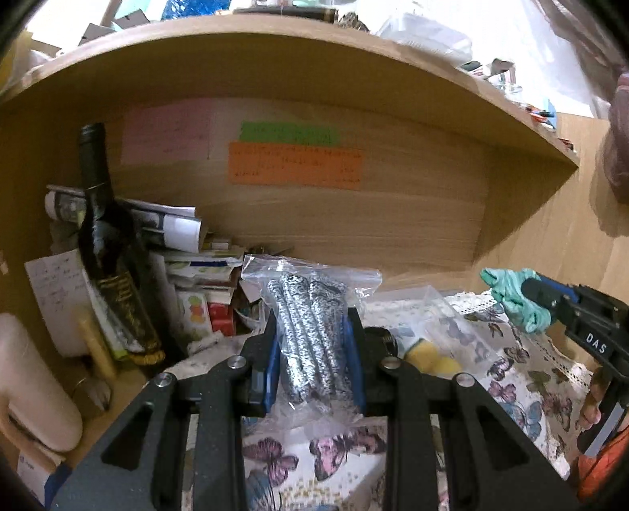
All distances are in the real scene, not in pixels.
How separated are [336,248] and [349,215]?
6.1cm

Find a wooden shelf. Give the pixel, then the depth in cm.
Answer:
(274, 45), 11.9 cm

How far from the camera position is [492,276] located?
17.9 cm

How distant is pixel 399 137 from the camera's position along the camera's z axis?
0.36 meters

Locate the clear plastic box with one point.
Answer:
[428, 315]

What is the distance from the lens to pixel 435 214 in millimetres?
437

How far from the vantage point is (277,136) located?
1.057ft

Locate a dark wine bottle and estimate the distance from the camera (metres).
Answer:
[109, 250], 0.159 metres

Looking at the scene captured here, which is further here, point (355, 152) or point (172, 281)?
point (355, 152)

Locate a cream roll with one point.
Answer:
(28, 379)

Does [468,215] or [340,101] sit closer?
[340,101]

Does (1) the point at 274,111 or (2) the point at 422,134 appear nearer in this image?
(1) the point at 274,111

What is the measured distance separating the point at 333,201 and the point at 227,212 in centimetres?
16.4

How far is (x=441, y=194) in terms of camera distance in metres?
0.42

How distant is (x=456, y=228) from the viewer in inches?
18.20

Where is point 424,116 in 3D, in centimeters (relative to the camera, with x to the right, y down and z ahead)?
(15.8, -19.9, 28.8)

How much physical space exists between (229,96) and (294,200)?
186 millimetres

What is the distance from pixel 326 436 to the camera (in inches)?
8.01

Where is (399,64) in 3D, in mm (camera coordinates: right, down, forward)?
(60, -135, 128)

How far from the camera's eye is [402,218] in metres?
0.42

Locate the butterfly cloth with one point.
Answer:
(528,395)

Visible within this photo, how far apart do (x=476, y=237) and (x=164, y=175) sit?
0.63 metres
